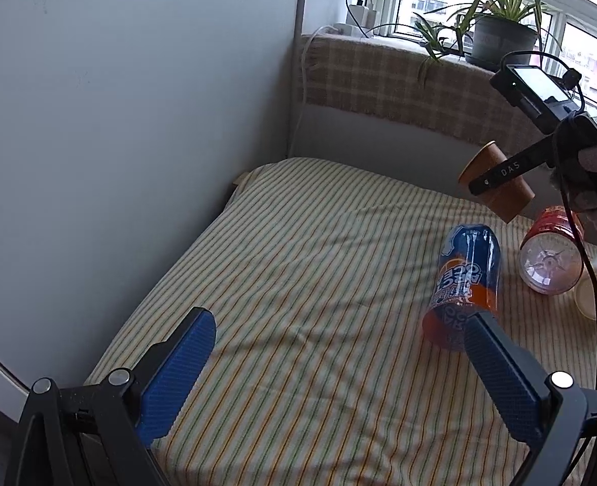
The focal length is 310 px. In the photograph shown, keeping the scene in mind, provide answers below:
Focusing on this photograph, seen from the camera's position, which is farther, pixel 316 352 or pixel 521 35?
pixel 521 35

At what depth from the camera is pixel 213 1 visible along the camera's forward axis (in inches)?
11.06

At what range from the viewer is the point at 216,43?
0.324 m

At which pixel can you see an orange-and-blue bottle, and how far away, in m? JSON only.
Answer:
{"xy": [465, 285], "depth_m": 0.216}

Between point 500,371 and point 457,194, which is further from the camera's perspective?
point 457,194

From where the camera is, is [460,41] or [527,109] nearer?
[527,109]

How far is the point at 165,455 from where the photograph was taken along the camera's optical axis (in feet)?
0.534

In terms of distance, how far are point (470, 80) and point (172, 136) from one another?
1.490 feet

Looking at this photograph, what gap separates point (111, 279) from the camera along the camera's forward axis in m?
0.300

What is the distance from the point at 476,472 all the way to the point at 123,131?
1.351 ft

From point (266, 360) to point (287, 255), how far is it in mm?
120

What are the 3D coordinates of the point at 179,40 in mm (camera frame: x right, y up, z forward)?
(-137, 215, 270)

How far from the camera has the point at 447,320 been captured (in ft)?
0.722

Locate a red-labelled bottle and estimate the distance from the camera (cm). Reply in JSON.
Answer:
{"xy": [552, 255], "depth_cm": 25.1}

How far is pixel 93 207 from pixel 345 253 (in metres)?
0.262

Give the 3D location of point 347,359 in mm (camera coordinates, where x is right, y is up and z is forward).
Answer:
(37, -92, 232)

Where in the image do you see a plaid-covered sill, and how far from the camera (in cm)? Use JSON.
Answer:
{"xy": [387, 77], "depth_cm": 46.0}

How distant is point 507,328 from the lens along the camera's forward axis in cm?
24.5

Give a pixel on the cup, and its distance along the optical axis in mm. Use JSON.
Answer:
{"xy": [506, 196], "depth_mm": 246}

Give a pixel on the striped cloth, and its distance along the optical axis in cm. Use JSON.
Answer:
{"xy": [311, 260], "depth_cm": 31.3}

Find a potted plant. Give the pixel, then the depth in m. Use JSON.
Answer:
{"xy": [503, 31], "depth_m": 0.384}

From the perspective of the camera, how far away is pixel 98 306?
285 millimetres

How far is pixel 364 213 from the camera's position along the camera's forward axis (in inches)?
14.96
